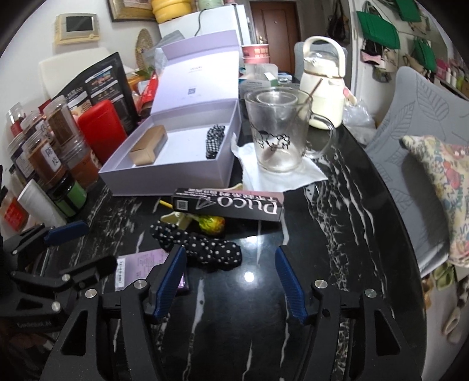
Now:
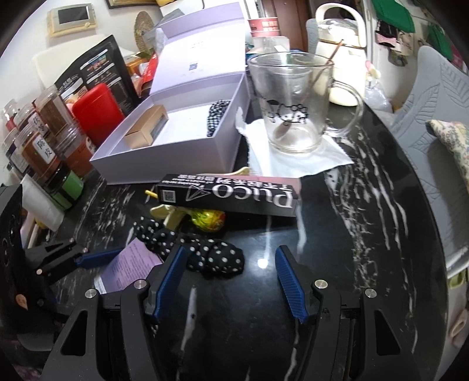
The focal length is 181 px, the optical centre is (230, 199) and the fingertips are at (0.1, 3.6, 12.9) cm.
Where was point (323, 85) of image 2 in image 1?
[303, 118]
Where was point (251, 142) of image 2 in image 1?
[244, 163]
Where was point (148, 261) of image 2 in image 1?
[158, 258]
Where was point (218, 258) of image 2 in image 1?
[223, 251]
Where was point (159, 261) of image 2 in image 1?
[163, 260]
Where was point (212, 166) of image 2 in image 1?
[213, 183]
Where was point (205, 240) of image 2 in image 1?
[211, 239]
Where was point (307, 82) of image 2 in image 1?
[290, 117]
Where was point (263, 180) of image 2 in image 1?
[254, 194]
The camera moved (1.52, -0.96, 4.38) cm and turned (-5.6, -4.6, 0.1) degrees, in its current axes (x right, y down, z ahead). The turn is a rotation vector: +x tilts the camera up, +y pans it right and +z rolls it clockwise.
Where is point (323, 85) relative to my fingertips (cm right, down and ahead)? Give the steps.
Match in image 1: (303, 118)
Lens distortion: too large to triangulate
Depth by eye: about 12.1 cm
Right of the camera: about 8.3 cm
Down from the camera: about -10.1 cm
From the fingertips = (right, down, depth) - fingertips = (8.3, -10.1, 12.1) - (0.1, 3.6, 12.9) = (8.2, -13.7, -0.8) cm
Would the fingertips close on that exact spot? no
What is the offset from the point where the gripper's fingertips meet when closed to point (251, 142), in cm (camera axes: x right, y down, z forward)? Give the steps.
Match in image 1: (244, 163)
Lens distortion: small
Corrected for the turn = (244, 163) rotated by (5.6, 4.6, -0.1) degrees = (259, 144)
Parallax in x = 259 - 251 = 8 px, too small to triangulate
Depth by eye: about 22.3 cm
Right of the camera: about 2.6 cm
Down from the camera: about -7.4 cm
From the fingertips = (right, down, depth) - fingertips = (2.6, -7.4, 22.3) - (0.1, 3.6, 12.9) = (2.5, -11.0, 9.4) cm
Would the fingertips close on that exact spot? no
